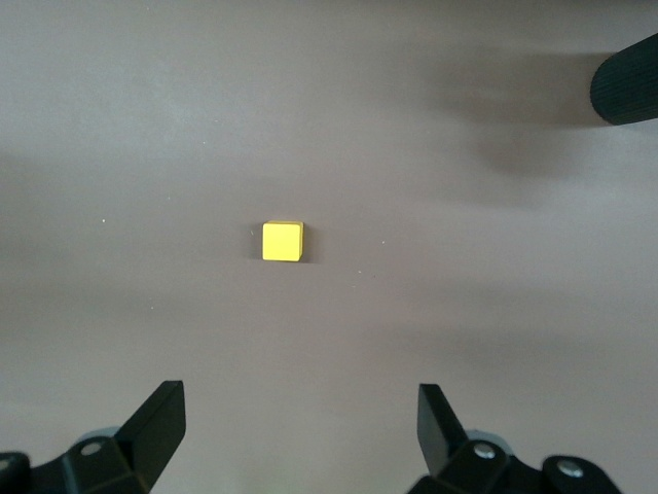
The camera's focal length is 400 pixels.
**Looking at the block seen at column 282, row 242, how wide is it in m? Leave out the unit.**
0.056

